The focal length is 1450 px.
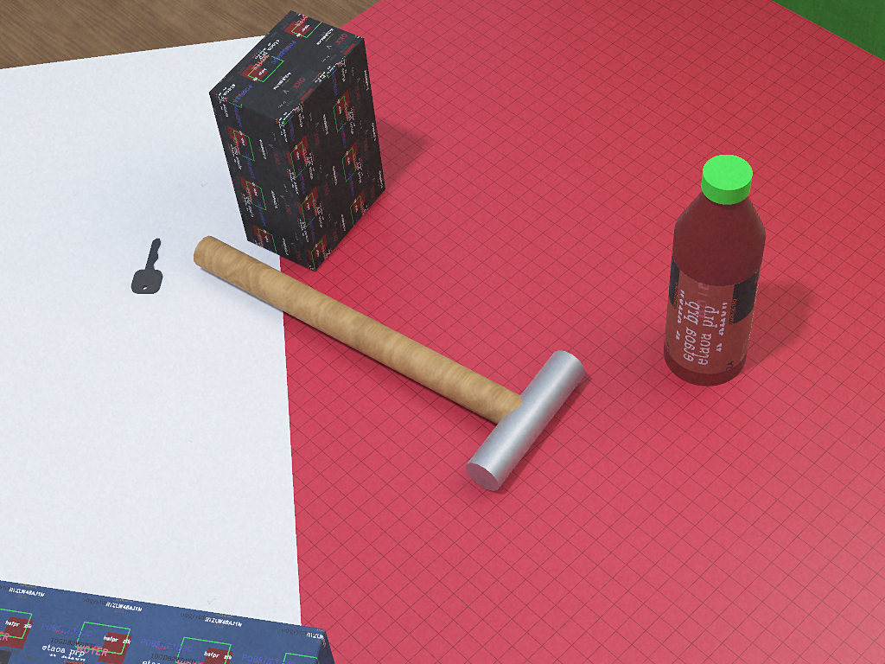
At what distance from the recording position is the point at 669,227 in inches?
43.81

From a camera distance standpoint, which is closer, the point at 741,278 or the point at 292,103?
the point at 741,278

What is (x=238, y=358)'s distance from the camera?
1062mm

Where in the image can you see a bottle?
(714, 277)

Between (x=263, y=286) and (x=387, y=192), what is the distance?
0.471ft

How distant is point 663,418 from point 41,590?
0.441 m

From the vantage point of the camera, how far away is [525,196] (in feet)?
3.748

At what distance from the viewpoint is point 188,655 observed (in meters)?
0.746

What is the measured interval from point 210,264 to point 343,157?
0.424ft

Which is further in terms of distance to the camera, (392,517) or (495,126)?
(495,126)

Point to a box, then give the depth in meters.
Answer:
[301,138], 1.012 meters

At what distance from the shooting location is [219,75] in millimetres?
1251

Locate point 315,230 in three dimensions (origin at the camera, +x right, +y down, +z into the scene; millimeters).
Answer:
(-95, -76, 1081)

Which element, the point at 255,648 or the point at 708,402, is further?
the point at 708,402

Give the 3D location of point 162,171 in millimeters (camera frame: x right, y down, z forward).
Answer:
(-228, -131, 1185)

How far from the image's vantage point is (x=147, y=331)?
3.553 feet

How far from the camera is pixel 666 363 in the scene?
1.034m

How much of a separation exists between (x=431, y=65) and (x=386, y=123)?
0.254 feet

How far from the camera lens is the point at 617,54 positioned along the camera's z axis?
123.6 cm
